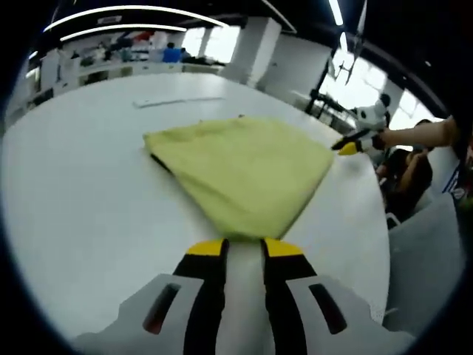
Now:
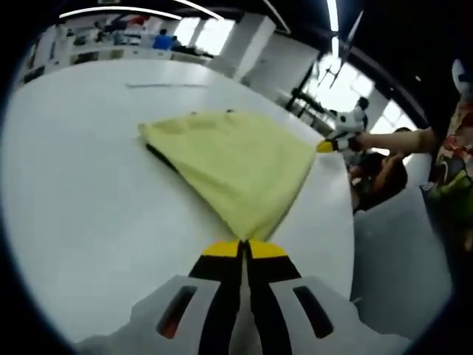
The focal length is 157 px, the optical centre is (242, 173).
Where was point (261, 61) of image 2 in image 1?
[273, 64]
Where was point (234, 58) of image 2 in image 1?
[246, 64]
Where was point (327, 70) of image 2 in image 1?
[341, 67]
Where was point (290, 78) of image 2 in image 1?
[306, 78]
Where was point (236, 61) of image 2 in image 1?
[248, 67]
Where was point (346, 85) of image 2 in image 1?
[360, 80]
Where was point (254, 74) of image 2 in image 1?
[268, 78]
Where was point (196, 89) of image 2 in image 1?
[211, 100]
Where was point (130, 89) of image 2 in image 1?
[138, 106]
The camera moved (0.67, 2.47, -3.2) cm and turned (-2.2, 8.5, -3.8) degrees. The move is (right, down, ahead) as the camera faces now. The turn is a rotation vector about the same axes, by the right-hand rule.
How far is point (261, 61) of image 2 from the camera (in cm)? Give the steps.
Match in image 1: (273, 64)
Lens distortion: too large to triangulate
Depth ≈ 390.6 cm
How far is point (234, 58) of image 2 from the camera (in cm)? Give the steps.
Match in image 1: (246, 64)
Lens distortion: too large to triangulate
Depth ≈ 341.5 cm
